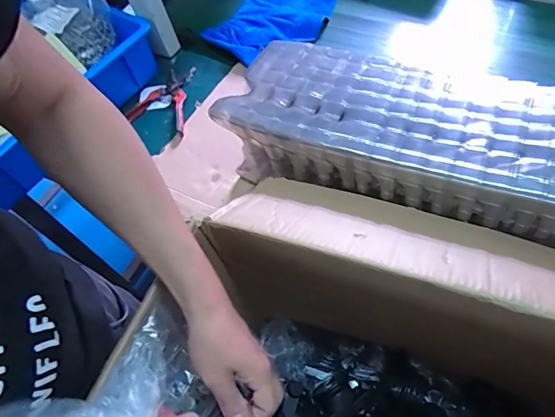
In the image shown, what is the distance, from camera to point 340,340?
25.59 inches

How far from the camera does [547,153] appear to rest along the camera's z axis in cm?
41.9

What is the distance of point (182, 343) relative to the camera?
411 mm

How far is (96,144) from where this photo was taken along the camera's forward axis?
358 mm

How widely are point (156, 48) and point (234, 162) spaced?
28.0cm

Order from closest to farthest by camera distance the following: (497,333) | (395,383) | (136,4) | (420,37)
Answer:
(497,333) → (395,383) → (136,4) → (420,37)

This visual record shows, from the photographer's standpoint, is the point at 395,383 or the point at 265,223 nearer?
the point at 265,223

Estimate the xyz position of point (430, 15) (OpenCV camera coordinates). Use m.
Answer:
(0.305, -0.376, 0.810)

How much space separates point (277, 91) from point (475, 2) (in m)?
0.542

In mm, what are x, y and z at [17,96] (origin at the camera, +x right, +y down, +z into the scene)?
(-184, -79, 342)

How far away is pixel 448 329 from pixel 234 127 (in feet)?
1.217

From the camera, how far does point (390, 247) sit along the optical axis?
41.1 cm

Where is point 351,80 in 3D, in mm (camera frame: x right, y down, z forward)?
(99, -164, 542)

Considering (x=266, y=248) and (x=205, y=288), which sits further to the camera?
(x=266, y=248)

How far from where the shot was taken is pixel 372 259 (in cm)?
39.4

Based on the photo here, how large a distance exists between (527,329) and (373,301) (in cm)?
17.3

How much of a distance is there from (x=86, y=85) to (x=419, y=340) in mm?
473

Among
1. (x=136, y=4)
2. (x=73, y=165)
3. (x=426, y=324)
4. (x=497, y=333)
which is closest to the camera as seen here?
(x=73, y=165)

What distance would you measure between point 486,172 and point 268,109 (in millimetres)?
278

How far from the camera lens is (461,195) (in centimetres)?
44.9

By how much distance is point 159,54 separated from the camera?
80.7 cm

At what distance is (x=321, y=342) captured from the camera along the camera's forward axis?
0.654 meters

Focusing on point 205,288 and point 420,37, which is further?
point 420,37
